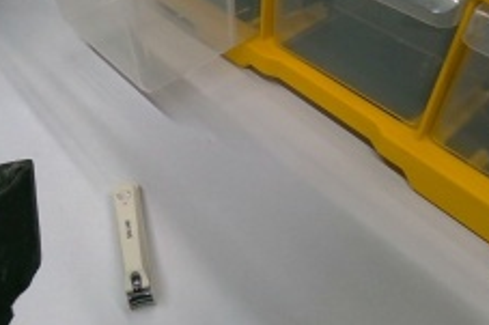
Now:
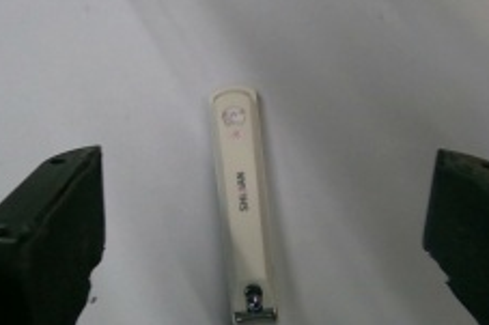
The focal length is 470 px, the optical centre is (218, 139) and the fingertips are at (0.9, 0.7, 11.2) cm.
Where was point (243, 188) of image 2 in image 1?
[129, 227]
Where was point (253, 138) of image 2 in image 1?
[135, 205]
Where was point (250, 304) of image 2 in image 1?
[134, 285]
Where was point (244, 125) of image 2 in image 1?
[130, 199]
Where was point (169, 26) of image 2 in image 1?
[85, 158]
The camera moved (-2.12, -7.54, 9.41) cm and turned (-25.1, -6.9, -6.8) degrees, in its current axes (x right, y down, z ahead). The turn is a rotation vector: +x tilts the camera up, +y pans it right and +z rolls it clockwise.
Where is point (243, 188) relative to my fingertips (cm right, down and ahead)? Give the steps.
In image 1: (129, 227)
Lens distortion: small
With the camera's turn undone = (129, 227) rotated by (25.1, 6.9, 6.8) degrees = (189, 10)
Parallax in y = 10 - 188 = -178 px
Pixels from centre = 10 - 139 = -129 px
Depth = (focal length * move down - pixels from centre * move ahead) / parallax = (470 * (-7.54) - (-129) * 9.41) / (-178) = (-3543.8 - (-1213.89)) / (-178) = -2329.91 / (-178) = 13.1 cm
Right of the camera = (x - centre x) * depth / focal length = (243 - 218) * 13.1 / 470 = 0.7 cm
Down from the camera = (y - centre y) * depth / focal length = (188 - 139) * 13.1 / 470 = 1.4 cm
From the fingertips = (right, down, depth) - fingertips = (0.7, 1.4, 13.1) - (0.9, 0.7, 11.2) = (-0.2, 0.7, 1.9) cm
Would closing now pinch that exact spot? no
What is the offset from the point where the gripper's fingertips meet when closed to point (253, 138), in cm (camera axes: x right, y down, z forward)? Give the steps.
In image 1: (135, 205)
Lens distortion: small
With the camera's turn undone = (135, 205) rotated by (25.1, 6.9, 6.8) degrees = (196, -12)
Parallax in y = -12 - 138 = -150 px
Pixels from centre = -12 - 139 = -151 px
Depth = (focal length * move down - pixels from centre * move ahead) / parallax = (470 * (-7.54) - (-151) * 9.41) / (-150) = (-3543.8 - (-1420.91)) / (-150) = -2122.89 / (-150) = 14.2 cm
Right of the camera = (x - centre x) * depth / focal length = (253 - 218) * 14.2 / 470 = 1.1 cm
Down from the camera = (y - centre y) * depth / focal length = (138 - 139) * 14.2 / 470 = 0.0 cm
From the fingertips = (right, down, depth) - fingertips = (1.1, 0.0, 14.2) - (0.9, 0.7, 11.2) = (0.2, -0.7, 3.0) cm
Would closing now pinch that exact spot? no
